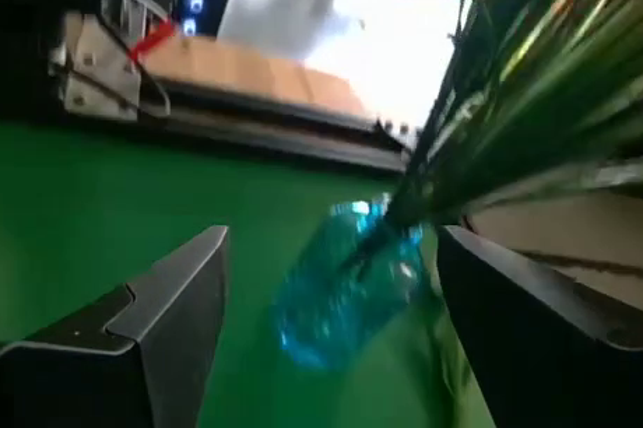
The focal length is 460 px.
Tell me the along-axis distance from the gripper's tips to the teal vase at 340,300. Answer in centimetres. ~10.7 cm
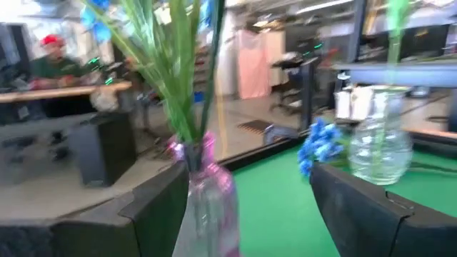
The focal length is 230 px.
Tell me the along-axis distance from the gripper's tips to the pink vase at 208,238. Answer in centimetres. ~2.8 cm
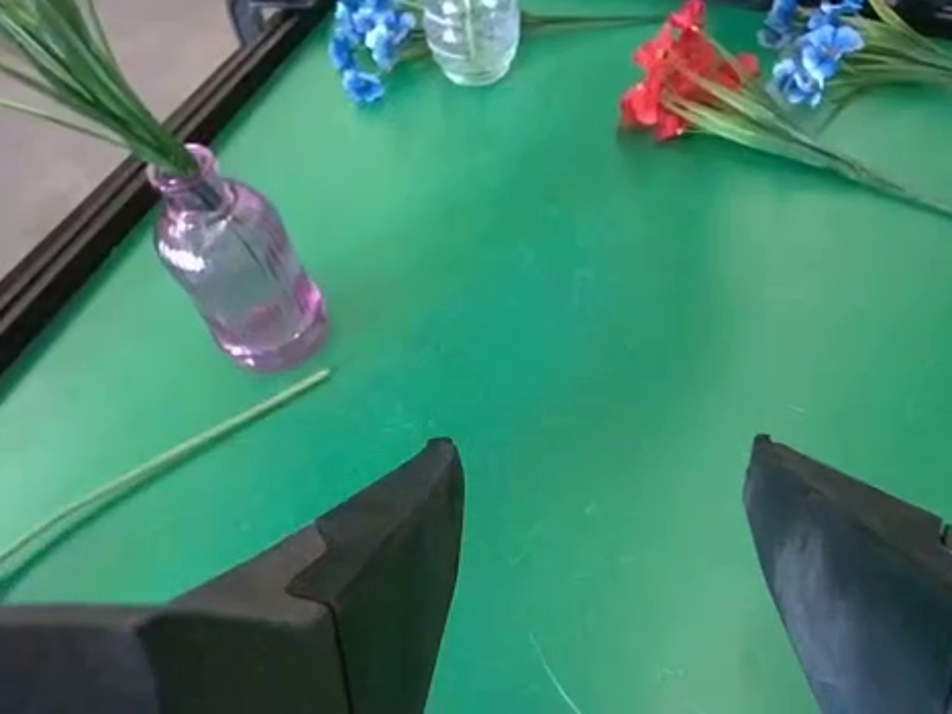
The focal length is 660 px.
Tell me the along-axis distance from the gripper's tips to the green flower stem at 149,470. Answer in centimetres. ~21.0 cm
